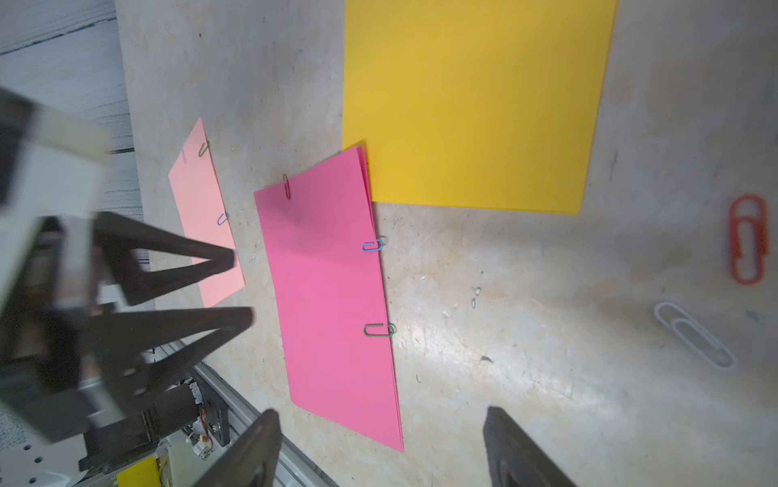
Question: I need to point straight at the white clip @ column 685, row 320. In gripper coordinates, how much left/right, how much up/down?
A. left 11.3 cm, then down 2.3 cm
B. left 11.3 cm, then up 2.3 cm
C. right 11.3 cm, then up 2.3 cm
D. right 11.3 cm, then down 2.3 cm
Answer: C. right 11.3 cm, then up 2.3 cm

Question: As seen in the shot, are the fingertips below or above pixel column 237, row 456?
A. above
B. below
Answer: A. above

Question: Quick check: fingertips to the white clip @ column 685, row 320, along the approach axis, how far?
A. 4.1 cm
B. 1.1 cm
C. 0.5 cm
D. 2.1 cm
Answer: D. 2.1 cm

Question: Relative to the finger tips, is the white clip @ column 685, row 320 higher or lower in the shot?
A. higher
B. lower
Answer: A. higher

